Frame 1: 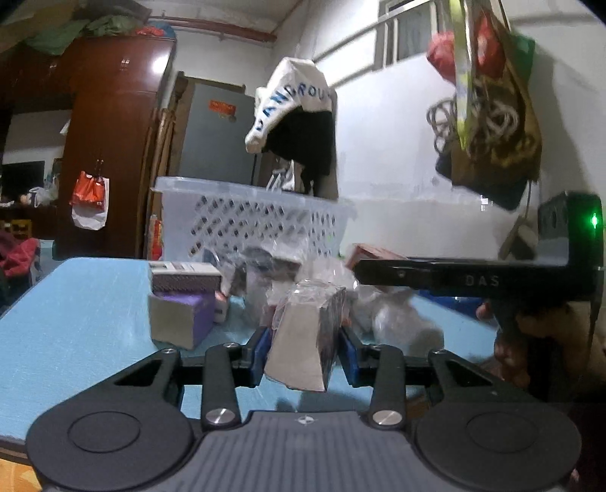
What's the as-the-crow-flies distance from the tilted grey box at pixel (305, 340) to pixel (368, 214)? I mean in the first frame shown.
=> About 116.8 cm.
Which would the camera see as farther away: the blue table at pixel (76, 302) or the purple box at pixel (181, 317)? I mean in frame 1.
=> The blue table.
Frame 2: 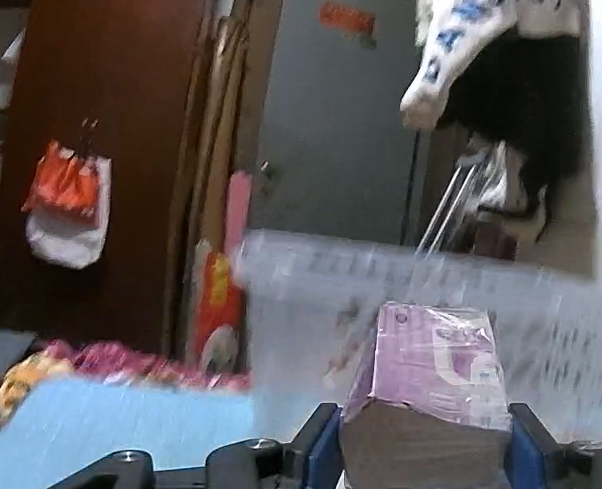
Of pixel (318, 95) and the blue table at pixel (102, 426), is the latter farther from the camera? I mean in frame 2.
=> Nope.
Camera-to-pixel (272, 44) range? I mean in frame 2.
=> About 276.5 cm.
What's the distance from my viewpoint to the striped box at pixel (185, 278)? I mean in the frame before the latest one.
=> About 20.2 cm.
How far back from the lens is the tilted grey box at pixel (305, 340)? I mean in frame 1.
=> About 12.9 cm.
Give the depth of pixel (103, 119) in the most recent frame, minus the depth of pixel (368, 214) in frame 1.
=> 114.9 cm.
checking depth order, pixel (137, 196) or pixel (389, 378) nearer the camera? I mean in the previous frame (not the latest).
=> Pixel (389, 378).
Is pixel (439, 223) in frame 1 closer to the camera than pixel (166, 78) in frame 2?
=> Yep.
